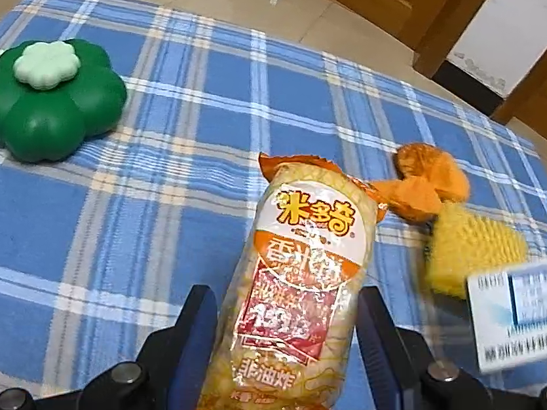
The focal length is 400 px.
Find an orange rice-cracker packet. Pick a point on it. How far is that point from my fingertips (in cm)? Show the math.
Where the fingertips would meet: pixel (289, 297), depth ≈ 13.1 cm
Orange rice-cracker packet: pixel (274, 378), depth ≈ 10.3 cm
Forward = object depth - fingertip depth = 10.3 - 13.1 = -2.8 cm
Right of the fingertips ≈ -0.4 cm
Down from the fingertips ≈ 1.7 cm
Distance = √(forward² + right² + down²) = √((-2.8)² + (-0.4)² + 1.7²) = 3.3 cm
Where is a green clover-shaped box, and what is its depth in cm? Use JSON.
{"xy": [38, 124], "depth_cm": 17.5}
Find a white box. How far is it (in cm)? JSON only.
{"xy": [529, 310], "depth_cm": 16.4}
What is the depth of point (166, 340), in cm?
8.8
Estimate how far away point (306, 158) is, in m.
0.140
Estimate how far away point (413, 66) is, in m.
1.751
